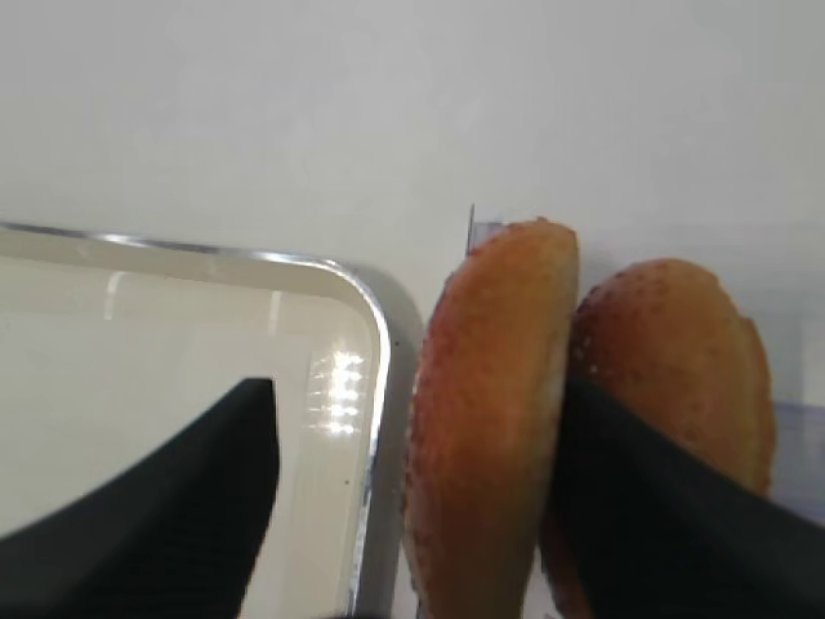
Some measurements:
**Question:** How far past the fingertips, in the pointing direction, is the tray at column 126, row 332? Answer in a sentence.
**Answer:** The forward offset of the tray at column 126, row 332 from the gripper's fingertips along the gripper's axis is 11 centimetres.

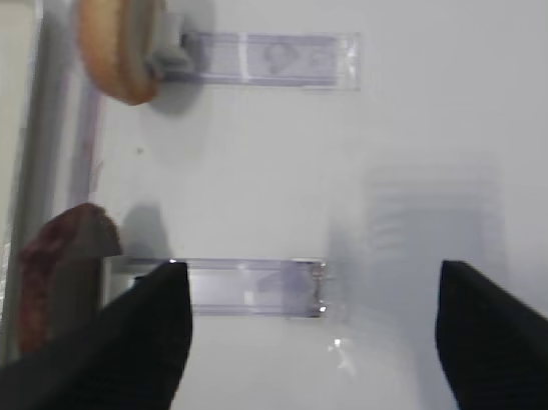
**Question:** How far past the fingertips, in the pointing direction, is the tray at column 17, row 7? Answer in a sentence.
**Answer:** The forward offset of the tray at column 17, row 7 from the gripper's fingertips along the gripper's axis is 24 centimetres.

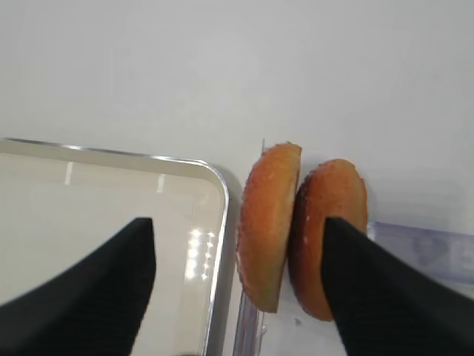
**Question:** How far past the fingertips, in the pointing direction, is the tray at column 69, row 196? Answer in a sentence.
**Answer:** The forward offset of the tray at column 69, row 196 from the gripper's fingertips along the gripper's axis is 18 centimetres.

